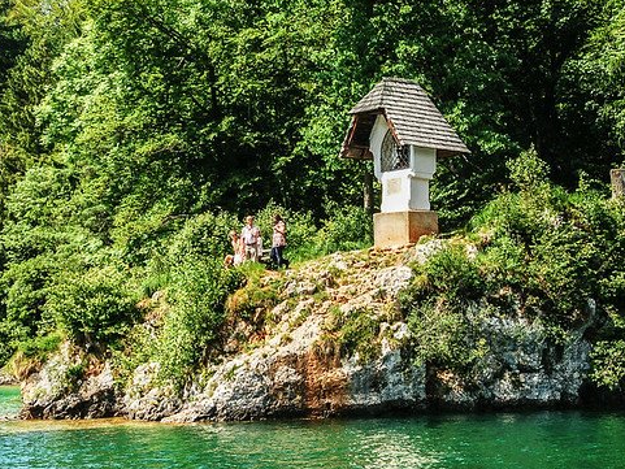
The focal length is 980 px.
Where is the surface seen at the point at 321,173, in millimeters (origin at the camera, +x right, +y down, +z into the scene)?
(313, -2128, 34277)

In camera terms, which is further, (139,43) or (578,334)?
(139,43)

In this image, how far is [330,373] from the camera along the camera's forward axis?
912 inches

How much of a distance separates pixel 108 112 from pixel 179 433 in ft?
64.0

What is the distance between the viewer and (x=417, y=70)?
3176 cm

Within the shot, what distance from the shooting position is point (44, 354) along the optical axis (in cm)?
2724

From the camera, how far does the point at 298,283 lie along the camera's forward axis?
2518cm

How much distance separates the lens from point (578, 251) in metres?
24.7

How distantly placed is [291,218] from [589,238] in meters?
10.8

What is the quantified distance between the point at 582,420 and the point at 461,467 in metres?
6.69

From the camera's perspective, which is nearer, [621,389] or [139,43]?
[621,389]

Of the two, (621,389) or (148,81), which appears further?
(148,81)

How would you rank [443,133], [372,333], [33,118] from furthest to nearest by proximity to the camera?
[33,118]
[443,133]
[372,333]

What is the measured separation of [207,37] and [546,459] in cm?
2479

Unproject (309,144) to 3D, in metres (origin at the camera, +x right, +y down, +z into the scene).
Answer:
(-0.09, -2.95, 32.37)

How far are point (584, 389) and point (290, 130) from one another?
1611 cm

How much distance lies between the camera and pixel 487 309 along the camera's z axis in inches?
944

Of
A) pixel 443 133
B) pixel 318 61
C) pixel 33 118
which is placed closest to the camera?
pixel 443 133

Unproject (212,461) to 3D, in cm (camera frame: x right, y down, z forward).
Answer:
(-173, 392, 1704)

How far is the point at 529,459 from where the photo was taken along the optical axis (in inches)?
642

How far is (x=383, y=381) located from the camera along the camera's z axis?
23212 millimetres

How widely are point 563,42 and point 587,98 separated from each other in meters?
2.44

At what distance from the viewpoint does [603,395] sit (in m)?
24.5
